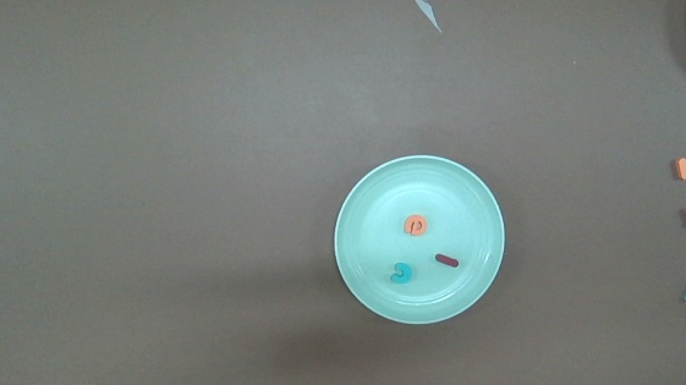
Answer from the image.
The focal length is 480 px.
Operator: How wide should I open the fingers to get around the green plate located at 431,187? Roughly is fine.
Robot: Around 20 cm
